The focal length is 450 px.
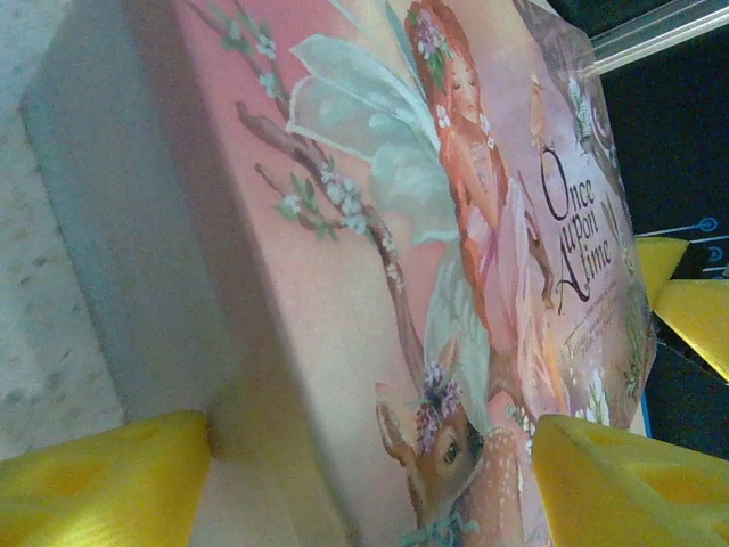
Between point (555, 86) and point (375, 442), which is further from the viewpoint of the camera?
point (555, 86)

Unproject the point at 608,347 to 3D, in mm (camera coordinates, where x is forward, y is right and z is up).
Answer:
(177, 98, -30)

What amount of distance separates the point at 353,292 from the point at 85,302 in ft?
0.281

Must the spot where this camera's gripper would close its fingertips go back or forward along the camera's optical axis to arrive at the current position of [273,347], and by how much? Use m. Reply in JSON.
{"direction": "back", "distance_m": 0.025}

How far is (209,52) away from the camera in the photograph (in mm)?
66

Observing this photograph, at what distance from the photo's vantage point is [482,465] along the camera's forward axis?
0.312 feet

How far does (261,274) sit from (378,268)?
0.076 feet

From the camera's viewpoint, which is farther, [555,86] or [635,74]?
[635,74]

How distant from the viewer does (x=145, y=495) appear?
0.068 metres

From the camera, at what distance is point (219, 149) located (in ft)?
0.215

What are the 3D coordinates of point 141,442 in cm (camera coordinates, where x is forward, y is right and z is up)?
(7.4, -3.8, -2.9)

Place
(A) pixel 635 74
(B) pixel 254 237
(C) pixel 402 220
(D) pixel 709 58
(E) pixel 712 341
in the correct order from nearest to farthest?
1. (B) pixel 254 237
2. (C) pixel 402 220
3. (E) pixel 712 341
4. (D) pixel 709 58
5. (A) pixel 635 74

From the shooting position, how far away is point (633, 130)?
1.962 feet

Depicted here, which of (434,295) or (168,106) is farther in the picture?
(434,295)

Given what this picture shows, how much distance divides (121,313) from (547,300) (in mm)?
119

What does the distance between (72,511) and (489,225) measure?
100mm

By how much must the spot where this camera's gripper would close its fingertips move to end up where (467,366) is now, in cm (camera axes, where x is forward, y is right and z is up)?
(0.3, 2.1, 1.4)

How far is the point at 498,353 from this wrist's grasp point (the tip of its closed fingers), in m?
0.038

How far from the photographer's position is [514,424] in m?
0.108

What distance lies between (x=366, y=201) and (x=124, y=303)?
63 millimetres

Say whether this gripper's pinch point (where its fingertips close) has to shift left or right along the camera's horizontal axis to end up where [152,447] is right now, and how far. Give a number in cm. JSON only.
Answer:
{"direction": "left", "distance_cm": 3.7}

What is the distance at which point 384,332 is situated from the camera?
79mm

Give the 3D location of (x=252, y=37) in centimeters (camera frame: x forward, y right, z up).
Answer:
(7.0, -1.8, 3.8)

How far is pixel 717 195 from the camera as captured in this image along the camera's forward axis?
53.9 cm

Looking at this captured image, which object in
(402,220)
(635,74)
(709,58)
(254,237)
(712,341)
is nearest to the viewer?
(254,237)

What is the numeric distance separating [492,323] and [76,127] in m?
0.104

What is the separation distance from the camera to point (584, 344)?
0.513 ft
